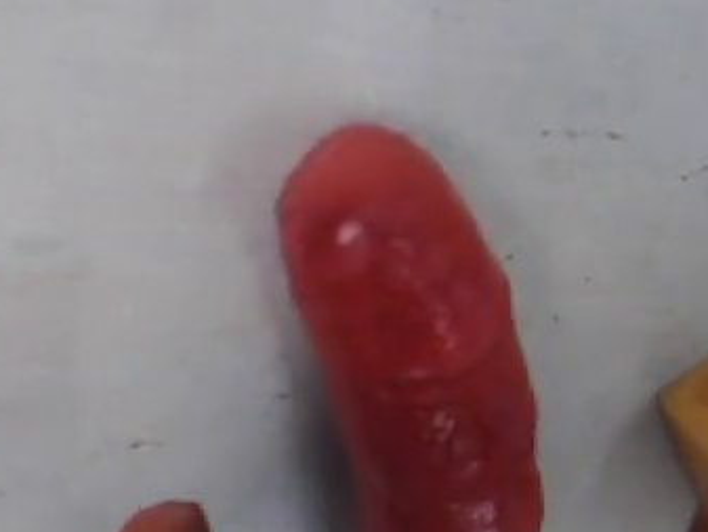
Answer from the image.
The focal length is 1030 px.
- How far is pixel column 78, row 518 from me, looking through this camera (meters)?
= 0.15
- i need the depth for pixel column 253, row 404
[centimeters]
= 15
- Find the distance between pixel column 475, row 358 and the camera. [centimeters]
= 13
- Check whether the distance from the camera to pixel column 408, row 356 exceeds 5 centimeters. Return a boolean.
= True
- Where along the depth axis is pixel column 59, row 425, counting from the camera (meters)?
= 0.14
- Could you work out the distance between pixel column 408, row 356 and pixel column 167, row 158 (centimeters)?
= 4
